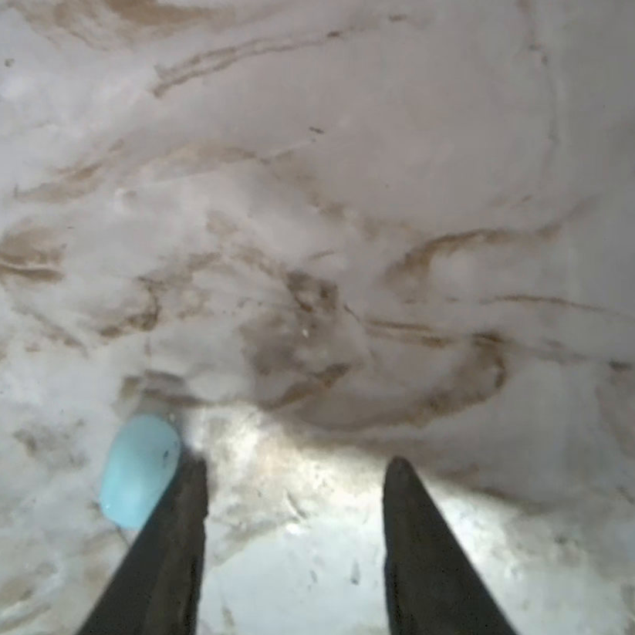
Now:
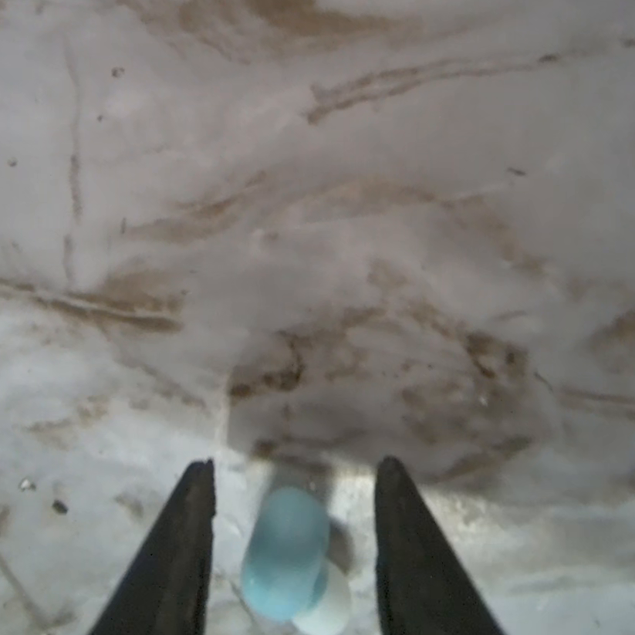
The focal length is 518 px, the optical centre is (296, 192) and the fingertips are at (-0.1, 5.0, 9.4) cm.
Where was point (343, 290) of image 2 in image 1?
[188, 238]
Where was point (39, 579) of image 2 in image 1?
out of view
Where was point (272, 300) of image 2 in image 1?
[133, 250]
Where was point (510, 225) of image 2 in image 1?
[315, 176]
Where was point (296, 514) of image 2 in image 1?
[156, 442]
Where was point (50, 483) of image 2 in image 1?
out of view
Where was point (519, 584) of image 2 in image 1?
[348, 506]
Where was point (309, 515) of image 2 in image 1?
[168, 444]
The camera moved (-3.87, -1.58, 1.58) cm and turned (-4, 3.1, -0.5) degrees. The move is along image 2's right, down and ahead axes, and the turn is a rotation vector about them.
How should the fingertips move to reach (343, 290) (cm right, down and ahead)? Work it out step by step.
In image 1: (188, 238)
Lens distortion: small
With the camera's turn undone = (188, 238) rotated by (4, -3.1, 0.5) degrees = (159, 201)
Disparity in x = 159 - 343 = -184 px
Pixels from centre = 159 - 296 = -137 px
Depth = (focal length * move right - pixels from centre * move ahead) / disparity = (518 * (-3.87) - (-137) * 1.58) / (-184) = (-2004.66 - (-216.46)) / (-184) = -1788.2 / (-184) = 9.7 cm
Right of the camera = (x - centre x) * depth / focal length = (343 - 296) * 9.7 / 518 = 0.9 cm
Down from the camera = (y - centre y) * depth / focal length = (290 - 192) * 9.7 / 518 = 1.8 cm
From the fingertips = (right, down, depth) - fingertips = (0.9, 1.8, 9.7) - (-0.1, 5.0, 9.4) = (1.0, -3.2, 0.3) cm
Between the fingers? no
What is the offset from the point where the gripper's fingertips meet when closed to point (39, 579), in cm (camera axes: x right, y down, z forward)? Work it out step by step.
In image 1: out of view, so can't triangulate
Depth by eye ~ 12.1 cm
Right of the camera ~ -6.0 cm
Down from the camera ~ 8.5 cm
From the fingertips = (right, down, depth) - fingertips = (-6.0, 8.5, 12.1) - (-0.1, 5.0, 9.4) = (-5.9, 3.5, 2.7) cm
Between the fingers? no
